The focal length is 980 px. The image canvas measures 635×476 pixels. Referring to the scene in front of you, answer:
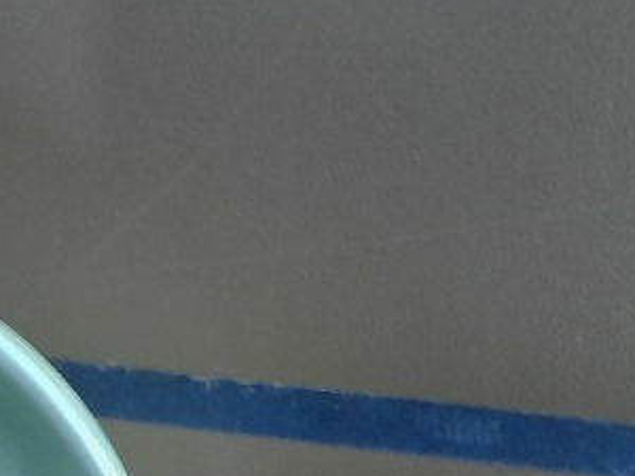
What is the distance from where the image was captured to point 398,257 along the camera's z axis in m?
0.185

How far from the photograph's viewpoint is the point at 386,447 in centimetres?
18.7

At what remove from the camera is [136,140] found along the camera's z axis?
18.2 cm

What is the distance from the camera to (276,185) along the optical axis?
184 millimetres

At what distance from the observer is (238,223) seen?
184 mm

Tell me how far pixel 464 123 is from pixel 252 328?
0.055m

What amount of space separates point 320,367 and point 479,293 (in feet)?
0.105

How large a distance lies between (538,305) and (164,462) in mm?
75

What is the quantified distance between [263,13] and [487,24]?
0.137 feet

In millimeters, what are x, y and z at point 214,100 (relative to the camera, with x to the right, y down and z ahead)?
(-19, -26, 183)

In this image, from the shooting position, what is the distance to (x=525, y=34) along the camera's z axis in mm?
185

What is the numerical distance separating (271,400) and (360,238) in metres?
0.034

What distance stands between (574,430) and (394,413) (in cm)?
3.2

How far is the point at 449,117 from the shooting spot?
0.606 feet

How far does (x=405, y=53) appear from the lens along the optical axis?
18.4 cm

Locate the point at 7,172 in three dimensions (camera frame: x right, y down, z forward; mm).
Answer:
(-59, -12, 182)

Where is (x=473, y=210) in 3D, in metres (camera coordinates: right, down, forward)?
(0.028, -0.005, 0.186)

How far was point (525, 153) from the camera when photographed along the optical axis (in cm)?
18.6
